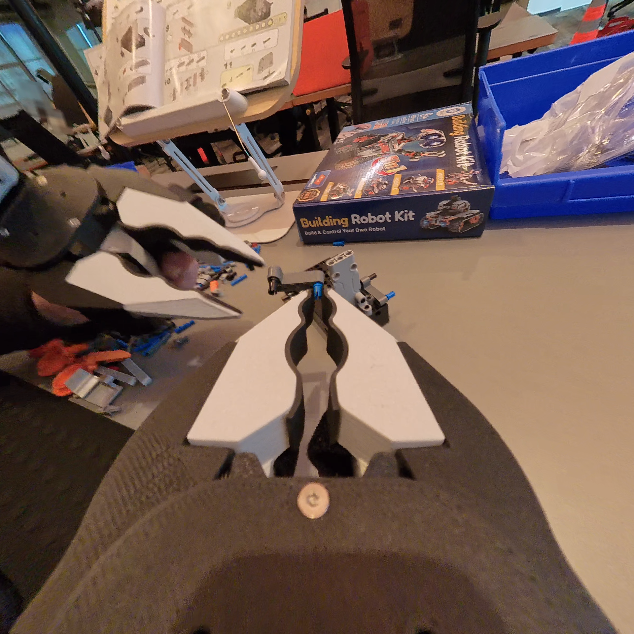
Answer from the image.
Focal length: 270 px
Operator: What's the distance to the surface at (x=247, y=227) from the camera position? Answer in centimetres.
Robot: 45.7
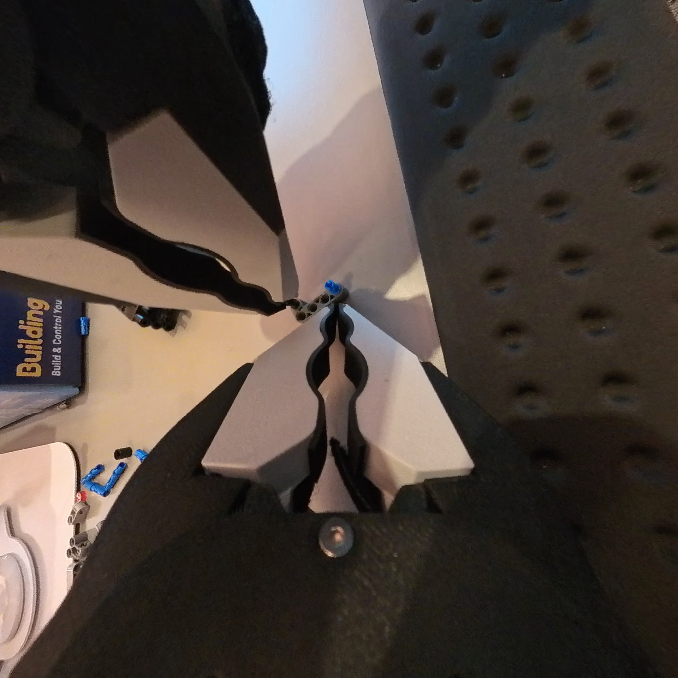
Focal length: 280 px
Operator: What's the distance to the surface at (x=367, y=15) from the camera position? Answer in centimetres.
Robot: 16.4
